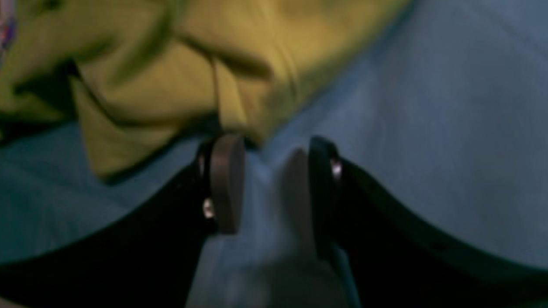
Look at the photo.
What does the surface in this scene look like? A plain blue-grey surface
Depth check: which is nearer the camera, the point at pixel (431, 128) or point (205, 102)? the point at pixel (431, 128)
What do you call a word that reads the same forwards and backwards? A palindrome
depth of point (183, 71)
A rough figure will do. 5 inches
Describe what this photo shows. Two dark gripper fingers reach in from the bottom of the photo over a blue-grey surface. A crumpled mustard-yellow cloth lies just beyond their tips, with a bit of pinkish material at the upper left. The picture is dim and rather blurry.
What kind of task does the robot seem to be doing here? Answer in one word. Grasping
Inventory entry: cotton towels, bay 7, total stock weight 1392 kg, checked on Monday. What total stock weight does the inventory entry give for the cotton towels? The entry gives a total stock weight of 1392 kg.
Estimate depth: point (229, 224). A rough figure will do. 4 inches
